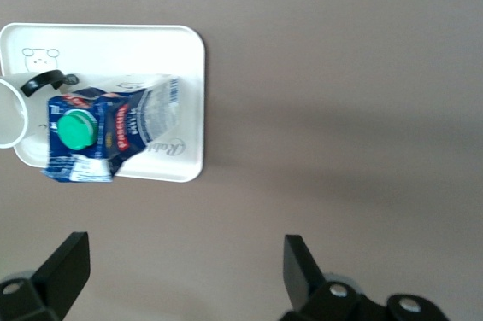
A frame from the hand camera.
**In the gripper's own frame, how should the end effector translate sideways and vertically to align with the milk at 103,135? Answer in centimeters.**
You'd move 7.9 cm left and 3.5 cm up.

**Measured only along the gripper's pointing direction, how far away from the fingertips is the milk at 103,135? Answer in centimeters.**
12.0 cm more.

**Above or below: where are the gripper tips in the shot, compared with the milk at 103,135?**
In the shot, the gripper tips are below the milk at 103,135.

